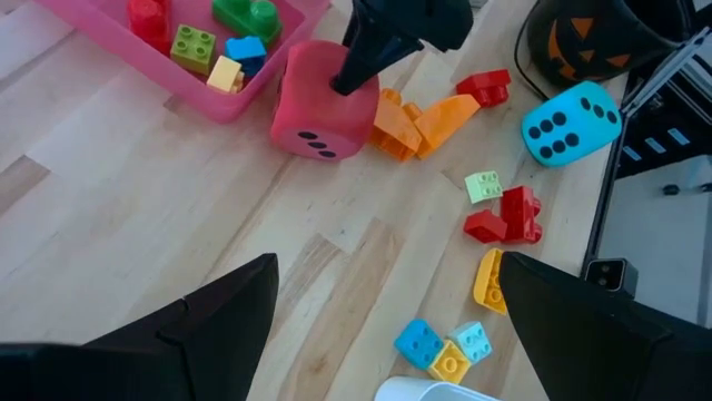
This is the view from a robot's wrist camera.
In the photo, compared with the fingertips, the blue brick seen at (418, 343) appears lower.
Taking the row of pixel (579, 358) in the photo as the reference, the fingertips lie above it.
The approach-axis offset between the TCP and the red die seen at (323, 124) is 211 millimetres.
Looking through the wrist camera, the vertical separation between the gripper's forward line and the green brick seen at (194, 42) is 82 millimetres up.
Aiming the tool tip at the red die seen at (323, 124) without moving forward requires 41 millimetres left and 15 millimetres up.
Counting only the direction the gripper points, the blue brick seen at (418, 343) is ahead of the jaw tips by 170 millimetres.
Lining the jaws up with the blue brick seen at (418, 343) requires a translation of 44 millimetres right and 177 millimetres down.
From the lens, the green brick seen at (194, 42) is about 322 millimetres away.
